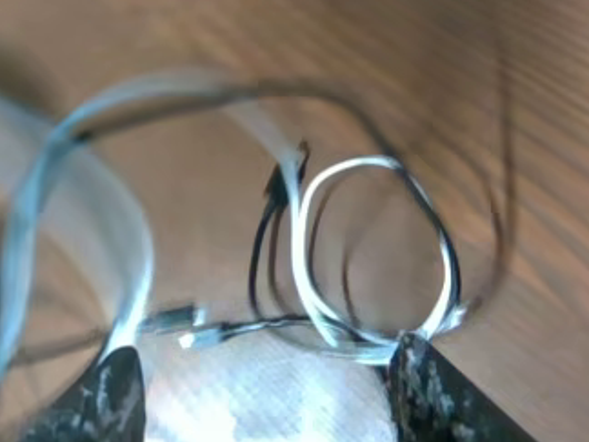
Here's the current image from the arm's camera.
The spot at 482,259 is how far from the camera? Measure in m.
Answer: ~0.306 m
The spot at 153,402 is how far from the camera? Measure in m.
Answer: ~0.362 m
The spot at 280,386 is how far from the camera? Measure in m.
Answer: ~0.334 m
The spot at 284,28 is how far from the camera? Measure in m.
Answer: ~0.373 m
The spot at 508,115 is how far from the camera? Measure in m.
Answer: ~0.313 m
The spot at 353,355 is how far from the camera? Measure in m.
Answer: ~0.322 m
